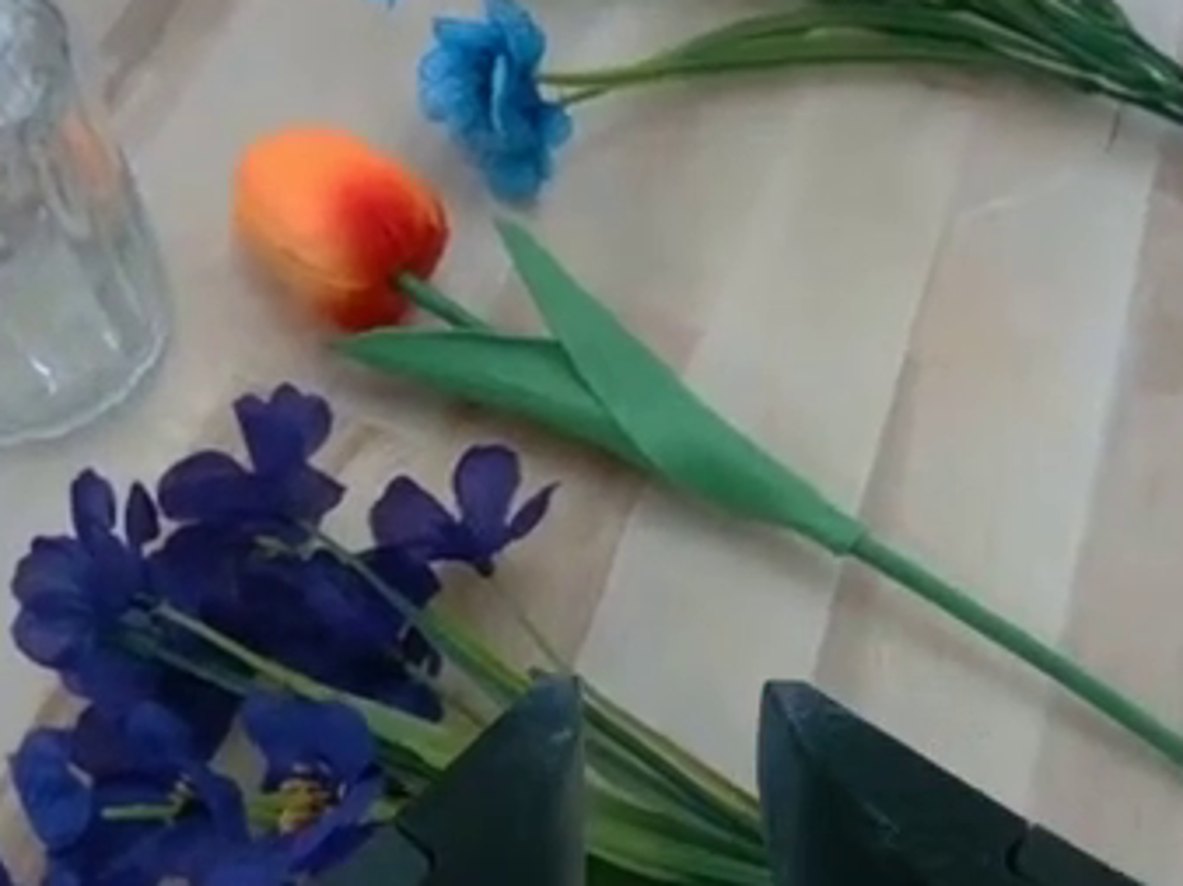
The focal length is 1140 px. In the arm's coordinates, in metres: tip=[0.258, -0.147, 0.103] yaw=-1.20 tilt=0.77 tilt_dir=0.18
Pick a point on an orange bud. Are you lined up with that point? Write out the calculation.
Orange bud: pixel (337, 215)
Where the gripper would land, going straight down: (529, 861)
Offset right in the image ≈ -0.042 m
Offset up in the image ≈ 0.116 m
Image right, in the arm's axes = (cos(yaw), sin(yaw)) = (cos(-1.20), sin(-1.20)) = (0.362, -0.932)
Image up, in the arm's axes = (-sin(yaw), cos(yaw)) = (0.932, 0.362)
Move = offset right · image right + offset up · image up = -0.042 · (0.362, -0.932) + 0.116 · (0.932, 0.362) = (0.093, 0.081) m
New position = tip + move = (0.258, -0.147) + (0.093, 0.081) = (0.351, -0.066) m
Distance to move = √(0.093² + 0.081²) = 0.123 m
Lined up (within 0.02 m)? 0.123 ≥ 0.02, so no
